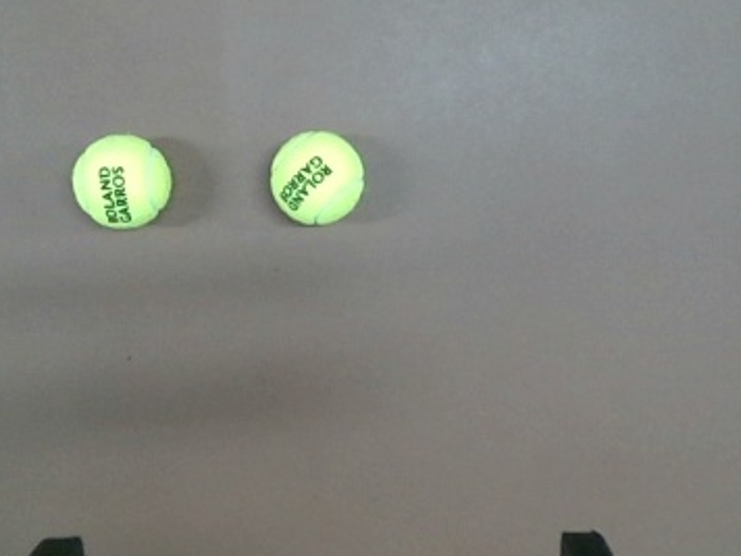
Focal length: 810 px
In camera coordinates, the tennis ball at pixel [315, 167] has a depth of 56.5 cm.
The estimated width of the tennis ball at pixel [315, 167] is 6.5 cm.
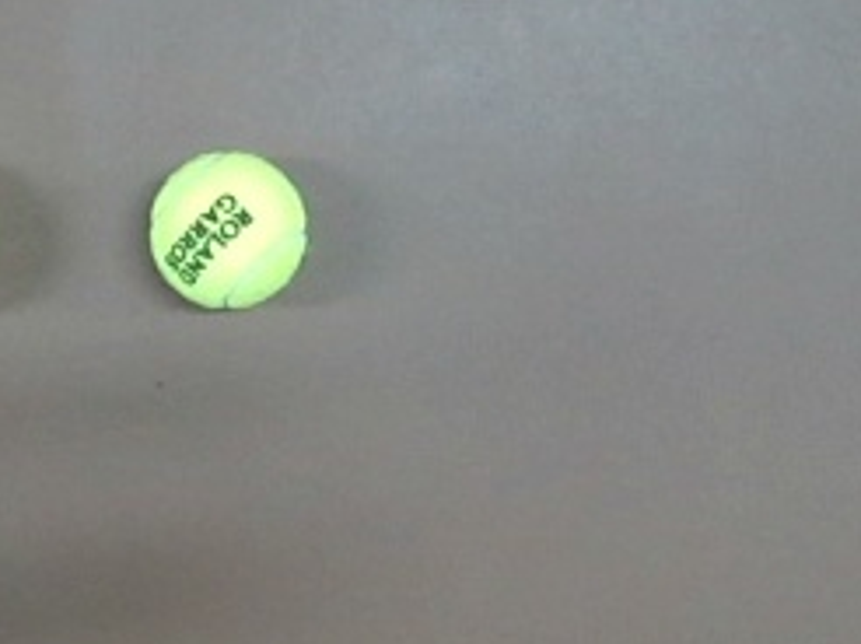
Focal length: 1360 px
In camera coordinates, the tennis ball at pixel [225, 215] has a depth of 56.5 cm.
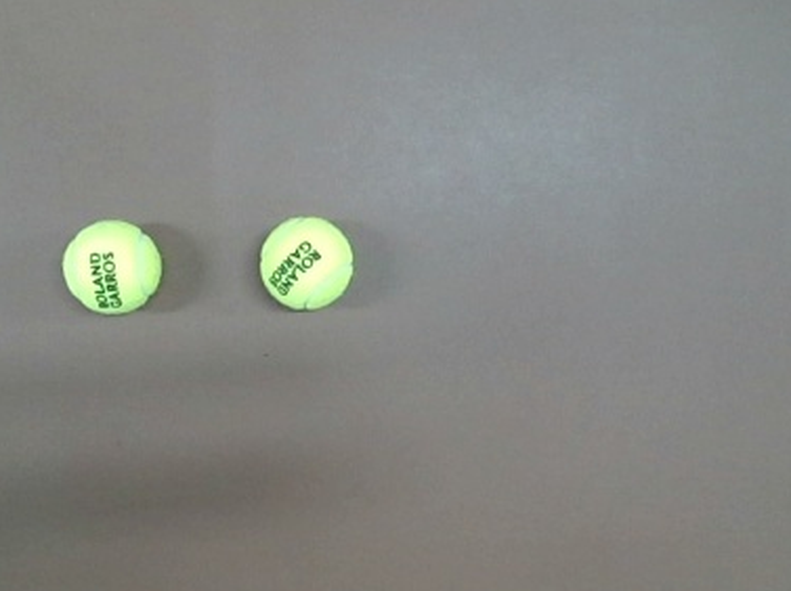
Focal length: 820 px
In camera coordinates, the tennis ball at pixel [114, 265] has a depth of 56.9 cm.
